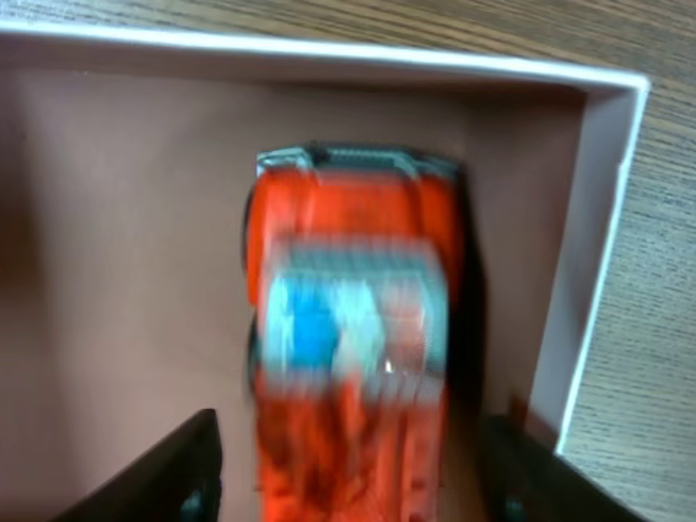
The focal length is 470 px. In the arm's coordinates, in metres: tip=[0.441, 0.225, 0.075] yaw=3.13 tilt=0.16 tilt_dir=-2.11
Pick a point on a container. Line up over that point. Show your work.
Container: at (86, 131)
Where the gripper would land: (355, 389)
Error right in the picture ≈ -0.085 m
Error up in the picture ≈ 0.057 m
Picture right, in the arm's axes = (cos(yaw), sin(yaw)) = (cos(3.13), sin(3.13)) = (-1.000, 0.012)
Picture up, in the arm's axes = (-sin(yaw), cos(yaw)) = (-0.012, -1.000)
Move = error right · picture right + error up · picture up = -0.085 · (-1.000, 0.012) + 0.057 · (-0.012, -1.000) = (0.084, -0.058) m
New position = tip + move = (0.441, 0.225) + (0.084, -0.058) = (0.525, 0.167) m
Distance to move = √(0.084² + (-0.058)²) = 0.102 m
Already lined up (within 0.02 m)? 0.102 ≥ 0.02, so no
